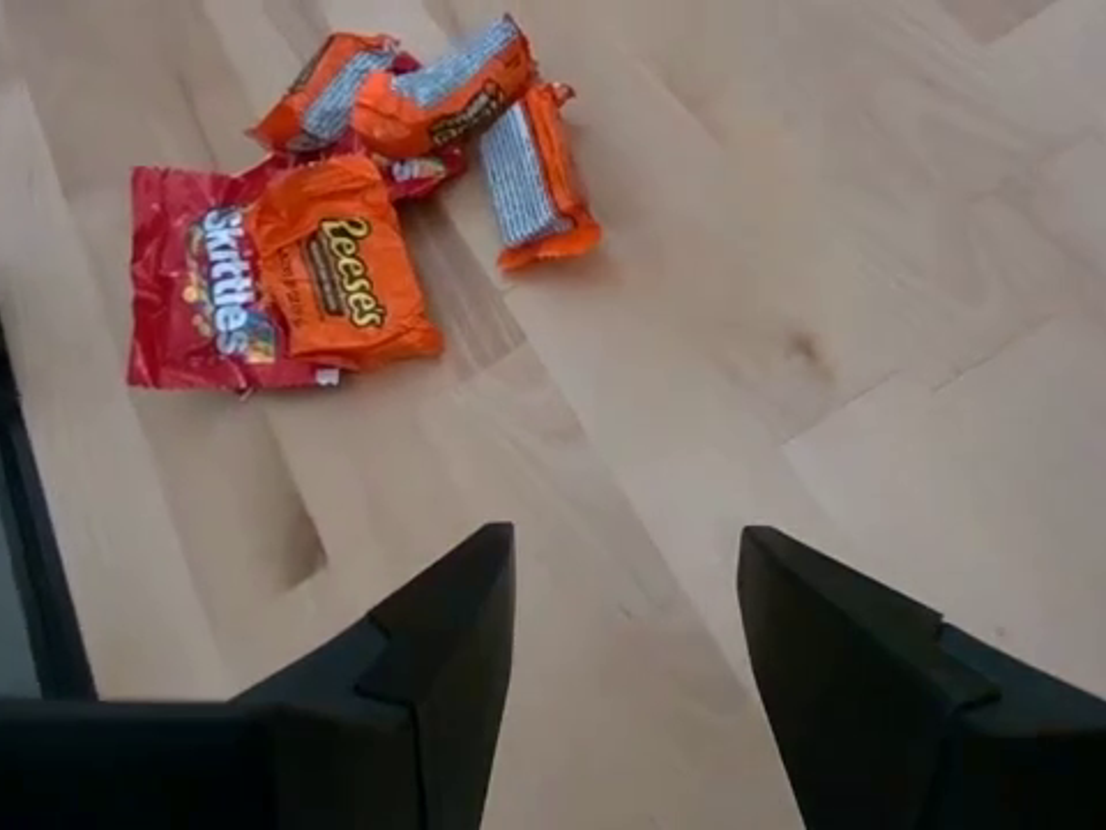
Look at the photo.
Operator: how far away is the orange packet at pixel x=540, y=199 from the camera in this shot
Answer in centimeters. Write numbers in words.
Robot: Twenty-five centimetres
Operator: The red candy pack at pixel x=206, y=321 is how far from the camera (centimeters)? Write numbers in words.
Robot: Twenty-six centimetres
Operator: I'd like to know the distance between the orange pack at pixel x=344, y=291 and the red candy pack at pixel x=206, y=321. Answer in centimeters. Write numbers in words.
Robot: Five centimetres
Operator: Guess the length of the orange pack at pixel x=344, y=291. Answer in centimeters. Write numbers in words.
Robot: Seven centimetres
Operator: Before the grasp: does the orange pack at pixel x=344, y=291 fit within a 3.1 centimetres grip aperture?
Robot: Nope
